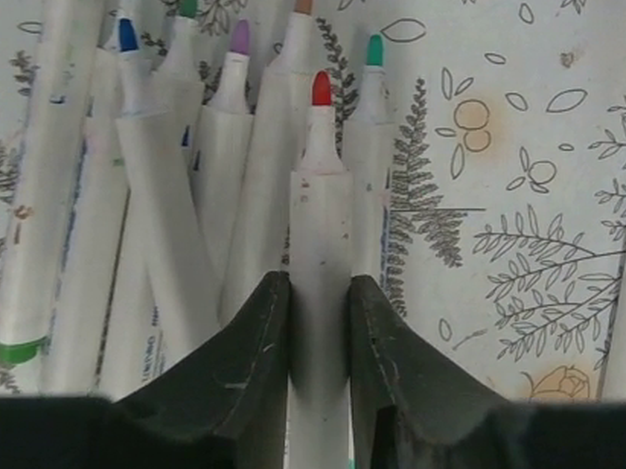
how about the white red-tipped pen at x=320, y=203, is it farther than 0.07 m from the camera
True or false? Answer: true
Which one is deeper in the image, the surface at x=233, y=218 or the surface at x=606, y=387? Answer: the surface at x=606, y=387
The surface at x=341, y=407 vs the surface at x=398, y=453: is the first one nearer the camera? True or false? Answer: false
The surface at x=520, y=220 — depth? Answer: roughly 0.171 m
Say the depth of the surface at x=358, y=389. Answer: roughly 0.133 m
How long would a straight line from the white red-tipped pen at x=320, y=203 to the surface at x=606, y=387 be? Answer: roughly 0.106 m
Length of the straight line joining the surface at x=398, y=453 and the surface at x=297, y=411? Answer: roughly 0.075 m
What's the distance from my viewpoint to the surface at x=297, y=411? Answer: roughly 0.144 m
